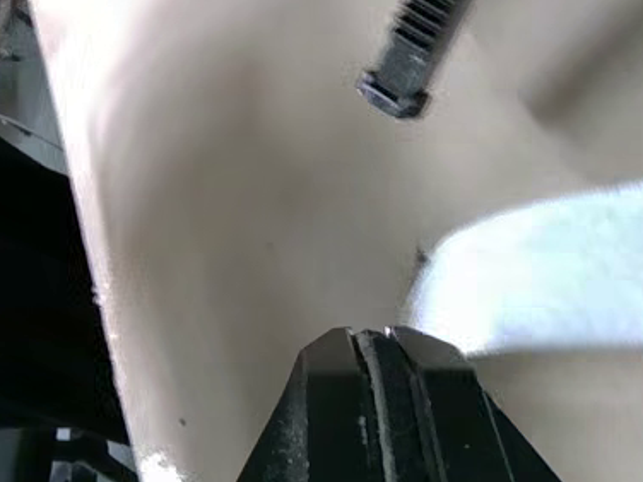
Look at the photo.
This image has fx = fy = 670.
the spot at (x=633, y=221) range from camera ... 4.2 in
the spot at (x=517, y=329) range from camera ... 4.5 in
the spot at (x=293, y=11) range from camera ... 8.9 in
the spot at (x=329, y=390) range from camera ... 2.8 in
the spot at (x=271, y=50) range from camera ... 9.0 in
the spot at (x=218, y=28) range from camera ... 10.1 in
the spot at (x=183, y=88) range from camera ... 10.3 in
